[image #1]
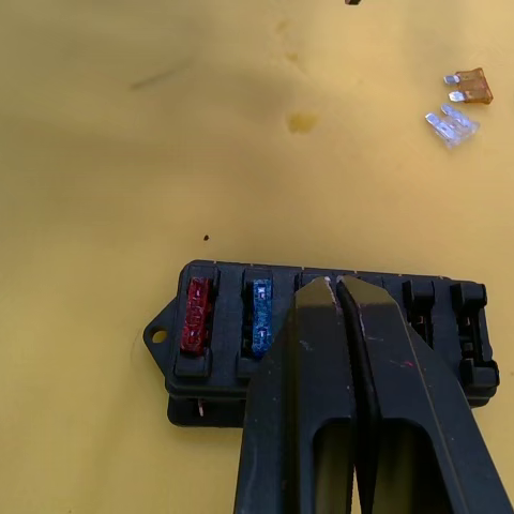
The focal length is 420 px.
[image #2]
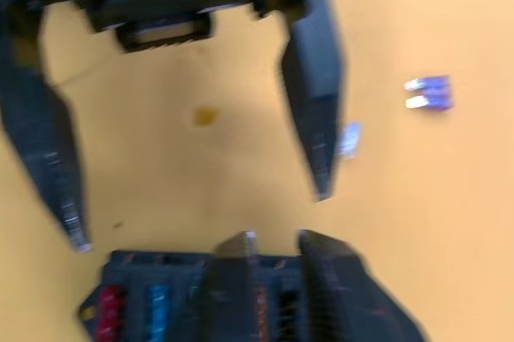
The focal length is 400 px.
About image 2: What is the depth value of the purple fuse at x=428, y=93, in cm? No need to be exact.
20

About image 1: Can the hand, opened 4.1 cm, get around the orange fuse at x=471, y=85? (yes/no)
yes

